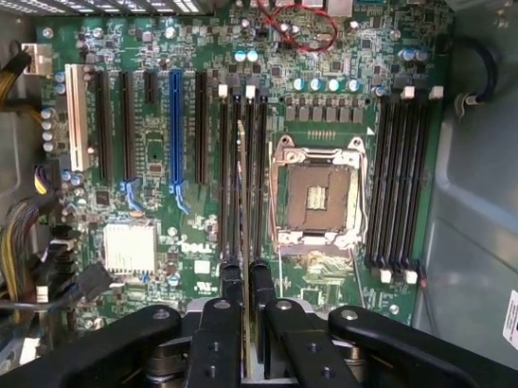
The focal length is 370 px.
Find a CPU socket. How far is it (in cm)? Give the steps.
Pixel: (319, 184)
Edge pixels: (318, 149), (318, 246)
Size in pixels = 246 - 149 = 97 px
Actual size ≈ 8.2 cm
Distance from the camera = focal length * actual size / size in pixels = 370 * 8.2 / 97 = 31.3 cm
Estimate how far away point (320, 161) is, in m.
0.30
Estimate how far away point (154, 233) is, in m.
0.32
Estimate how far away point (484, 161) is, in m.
0.24
